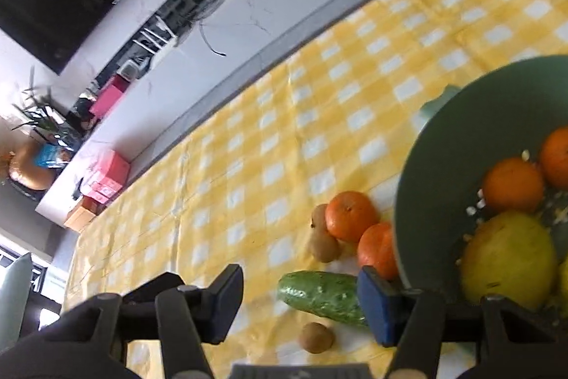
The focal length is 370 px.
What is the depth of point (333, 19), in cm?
146.5
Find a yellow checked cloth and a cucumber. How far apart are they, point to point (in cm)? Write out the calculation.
Yellow checked cloth: at (329, 121), depth ~ 42.7 cm
Cucumber: at (329, 295), depth ~ 26.0 cm
Gap in the image plane ~ 15.5 cm
Depth gap = 42.7 - 26.0 = 16.7 cm
Total distance = sqrt(gap in the image plane**2 + depth gap**2) = sqrt(15.5**2 + 16.7**2) = 22.8 cm
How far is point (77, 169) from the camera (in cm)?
205.4
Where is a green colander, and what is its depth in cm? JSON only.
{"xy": [498, 121], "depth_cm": 23.0}
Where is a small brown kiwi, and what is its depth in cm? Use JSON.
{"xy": [315, 337], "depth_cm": 26.7}
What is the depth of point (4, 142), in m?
2.012
